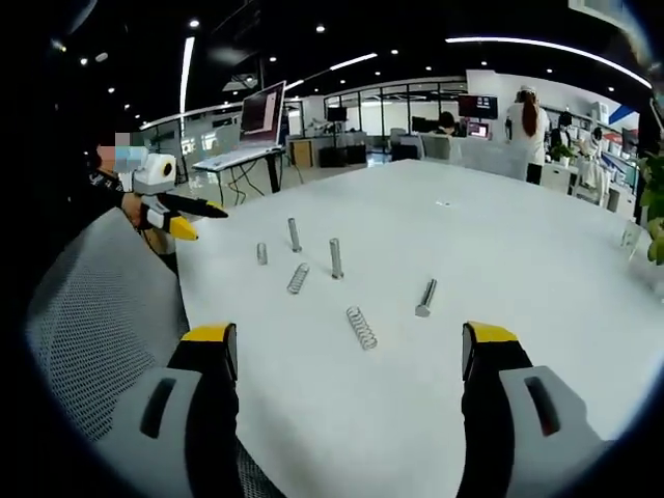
Please determine how far apart the point at (325, 253) and the point at (443, 246) are. Measure in inches. A rough figure will do.
=> 8
Work out which of the point at (402, 169) and the point at (448, 233) is closer to the camera.
=> point at (448, 233)
Which would the camera see as farther away: the point at (325, 253) or the point at (178, 333)?
=> point at (325, 253)
